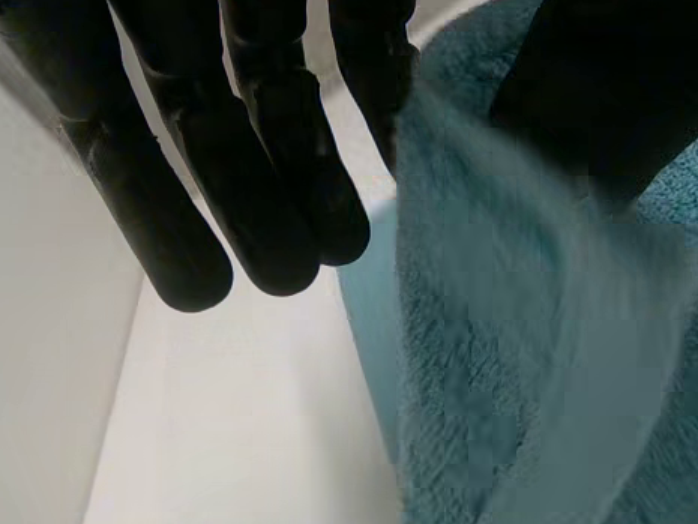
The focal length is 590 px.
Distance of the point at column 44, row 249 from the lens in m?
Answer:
0.51
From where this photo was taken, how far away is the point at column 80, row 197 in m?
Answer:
0.62
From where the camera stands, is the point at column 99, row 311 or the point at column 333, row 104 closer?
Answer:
point at column 99, row 311
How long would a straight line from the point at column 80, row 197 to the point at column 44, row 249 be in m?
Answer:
0.12
